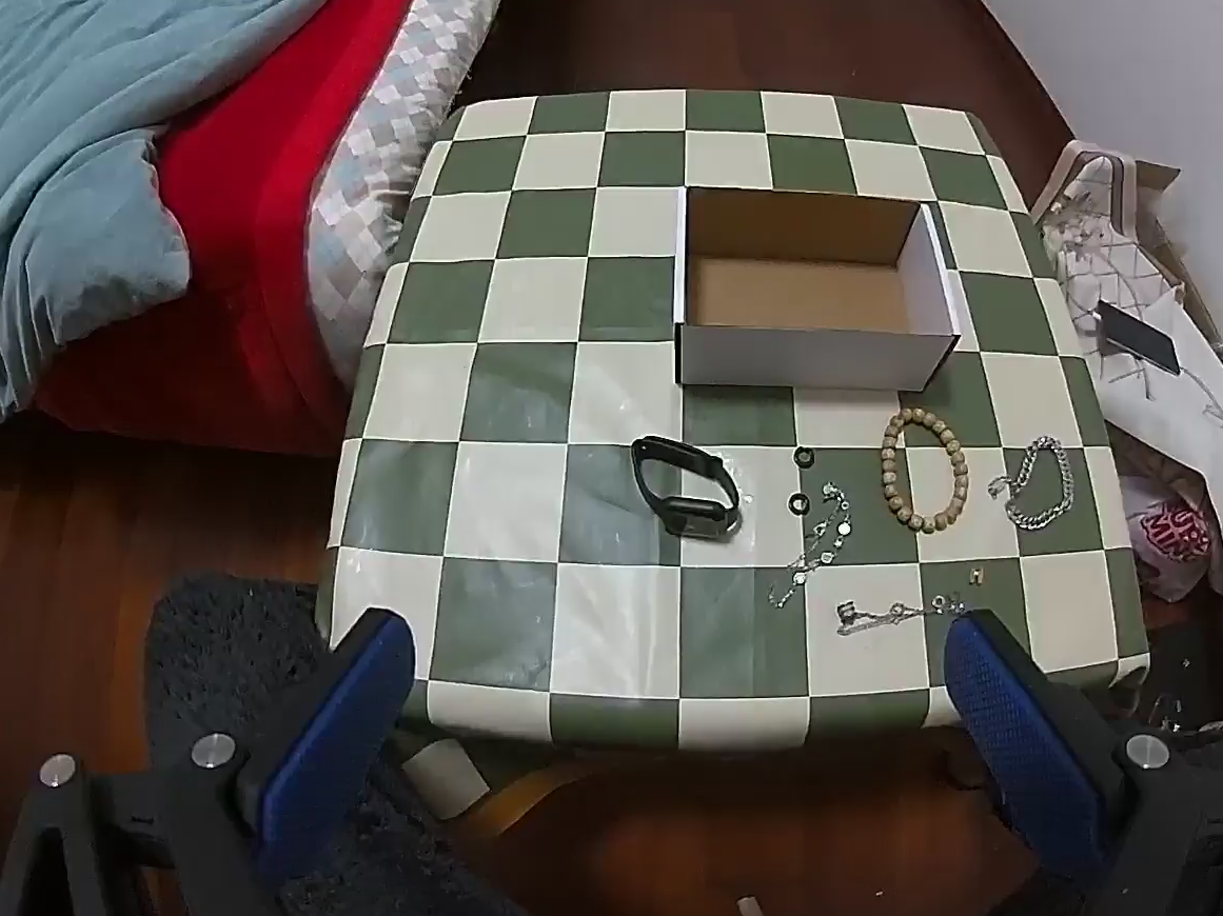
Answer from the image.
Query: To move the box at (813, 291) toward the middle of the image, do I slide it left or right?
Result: left
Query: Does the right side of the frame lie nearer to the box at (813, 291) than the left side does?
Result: yes
